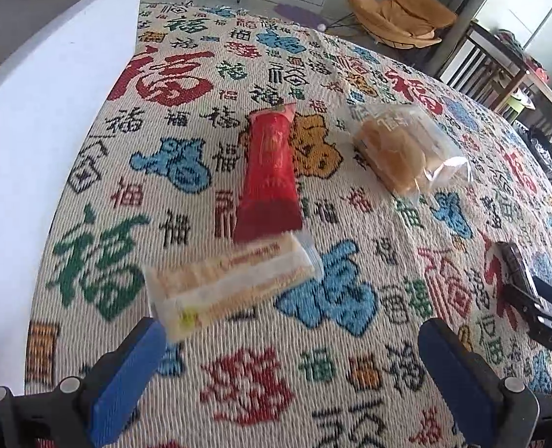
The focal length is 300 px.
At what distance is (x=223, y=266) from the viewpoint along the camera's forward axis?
159 millimetres

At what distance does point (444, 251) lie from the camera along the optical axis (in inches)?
9.57

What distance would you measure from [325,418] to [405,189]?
0.19 metres

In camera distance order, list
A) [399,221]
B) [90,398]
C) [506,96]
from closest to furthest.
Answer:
[90,398] → [399,221] → [506,96]

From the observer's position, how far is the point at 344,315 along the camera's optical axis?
0.18m

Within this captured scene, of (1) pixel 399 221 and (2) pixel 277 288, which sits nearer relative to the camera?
(2) pixel 277 288

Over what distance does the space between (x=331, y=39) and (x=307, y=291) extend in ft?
1.55

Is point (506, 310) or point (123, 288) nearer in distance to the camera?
point (123, 288)

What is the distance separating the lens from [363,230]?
225mm

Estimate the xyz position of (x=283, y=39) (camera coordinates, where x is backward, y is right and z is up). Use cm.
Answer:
(-39.7, 0.8, 28.1)

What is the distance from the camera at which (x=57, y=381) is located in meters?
0.11

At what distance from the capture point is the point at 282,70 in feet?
1.09

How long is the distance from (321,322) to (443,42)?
269.6cm

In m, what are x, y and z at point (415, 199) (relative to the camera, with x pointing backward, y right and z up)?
(-0.272, 0.136, 0.025)

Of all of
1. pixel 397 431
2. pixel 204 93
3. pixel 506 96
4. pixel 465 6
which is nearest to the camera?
pixel 397 431

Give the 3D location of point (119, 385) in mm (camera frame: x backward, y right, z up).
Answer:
(-69, -46, -45)

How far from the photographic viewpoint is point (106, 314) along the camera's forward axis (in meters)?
0.14

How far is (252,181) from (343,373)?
0.432 ft

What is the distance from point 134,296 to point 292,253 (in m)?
0.09

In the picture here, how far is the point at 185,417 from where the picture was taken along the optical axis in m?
0.12

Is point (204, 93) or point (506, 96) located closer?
point (204, 93)

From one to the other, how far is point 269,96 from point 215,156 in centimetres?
11.2

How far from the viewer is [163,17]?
13.83 inches
